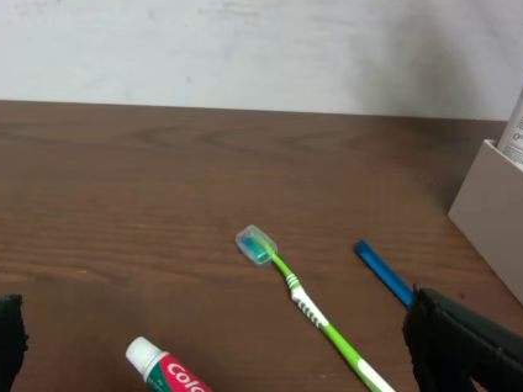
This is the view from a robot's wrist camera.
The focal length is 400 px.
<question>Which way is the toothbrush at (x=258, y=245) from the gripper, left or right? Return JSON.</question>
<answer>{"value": "right"}</answer>
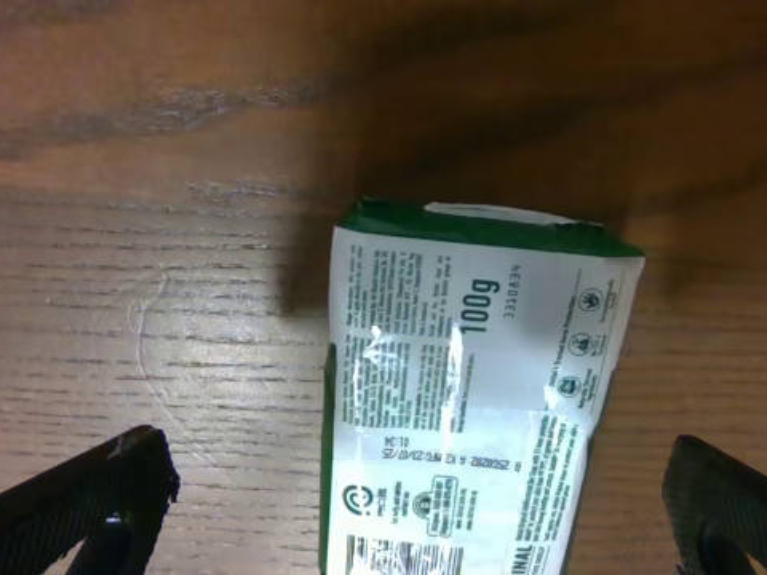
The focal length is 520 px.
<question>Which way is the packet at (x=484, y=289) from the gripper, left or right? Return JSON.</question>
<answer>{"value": "right"}</answer>
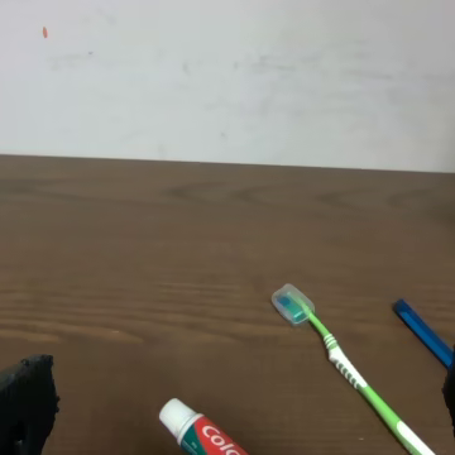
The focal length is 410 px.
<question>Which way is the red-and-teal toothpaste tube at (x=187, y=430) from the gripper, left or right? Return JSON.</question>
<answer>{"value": "left"}</answer>
